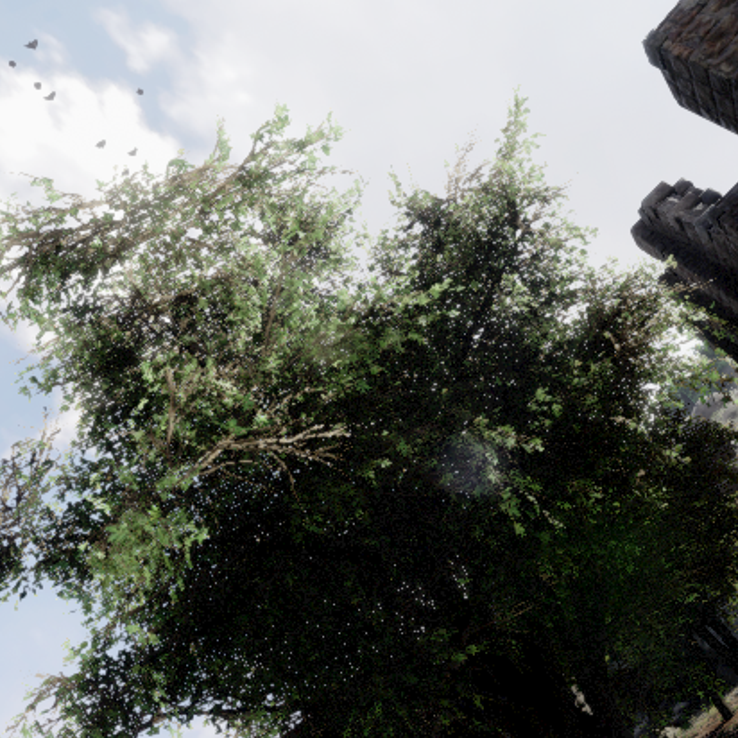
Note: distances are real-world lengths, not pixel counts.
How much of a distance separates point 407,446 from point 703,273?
47.1 feet

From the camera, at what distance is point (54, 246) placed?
4.68 metres

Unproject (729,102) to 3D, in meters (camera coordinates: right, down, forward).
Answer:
(4.69, -3.43, 7.45)

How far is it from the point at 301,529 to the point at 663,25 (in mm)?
8002

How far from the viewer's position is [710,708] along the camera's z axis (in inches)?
973

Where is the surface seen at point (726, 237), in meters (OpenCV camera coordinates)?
(7.50, -2.73, 11.91)

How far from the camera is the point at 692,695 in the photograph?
29.5 metres

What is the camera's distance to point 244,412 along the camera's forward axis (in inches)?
170

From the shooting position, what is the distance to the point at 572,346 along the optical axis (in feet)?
30.3

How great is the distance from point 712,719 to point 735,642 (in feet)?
32.3

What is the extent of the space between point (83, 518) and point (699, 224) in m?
14.5

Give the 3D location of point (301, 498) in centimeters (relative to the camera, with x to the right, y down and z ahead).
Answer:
(-53, 105, 455)

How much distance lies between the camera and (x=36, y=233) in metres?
4.68

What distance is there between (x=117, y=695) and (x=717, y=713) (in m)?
27.6

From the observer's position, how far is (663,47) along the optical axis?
25.1ft

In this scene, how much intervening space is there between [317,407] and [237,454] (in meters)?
0.81

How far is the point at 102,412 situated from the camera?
599 cm

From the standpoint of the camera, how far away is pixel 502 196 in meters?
7.34
